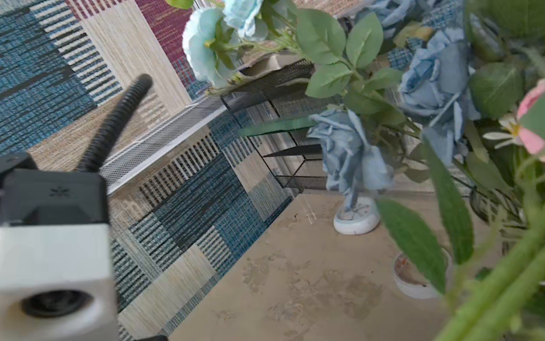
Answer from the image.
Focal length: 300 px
the surface at (1, 144) range from camera - 0.587 m
the surface at (454, 49) z-depth - 0.242 m
the surface at (39, 98) depth value - 0.628 m
d(the surface at (39, 98), the surface at (165, 2)) - 0.373 m
the surface at (311, 284) to the surface at (177, 36) straight line - 0.668 m
the surface at (1, 144) to the surface at (454, 49) straight line - 0.763 m
depth order the surface at (311, 284) vs the surface at (165, 2) - farther - the surface at (165, 2)
distance from camera to the surface at (177, 36) - 0.812 m
